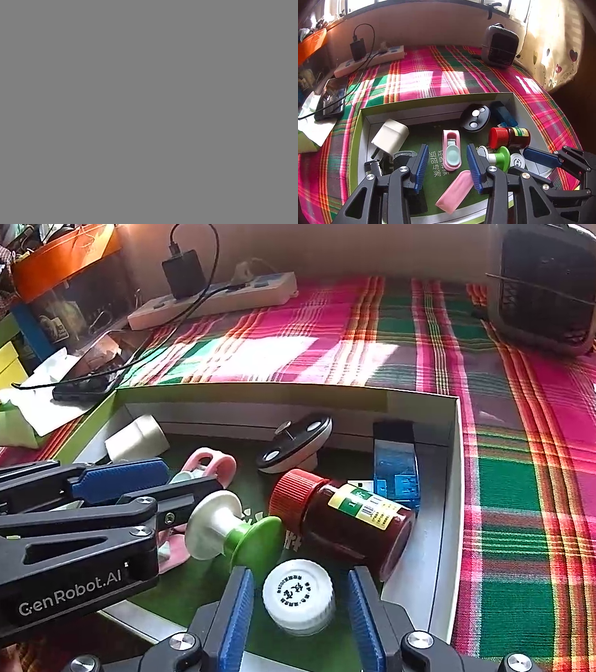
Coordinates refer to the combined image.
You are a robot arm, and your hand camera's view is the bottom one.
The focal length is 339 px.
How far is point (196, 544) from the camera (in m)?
0.141
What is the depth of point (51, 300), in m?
0.409
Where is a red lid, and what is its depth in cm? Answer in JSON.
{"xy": [293, 497], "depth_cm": 13.8}
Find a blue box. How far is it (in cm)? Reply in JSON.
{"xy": [395, 467], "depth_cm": 15.5}
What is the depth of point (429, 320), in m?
0.295
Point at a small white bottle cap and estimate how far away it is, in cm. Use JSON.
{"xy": [299, 596], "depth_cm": 12.1}
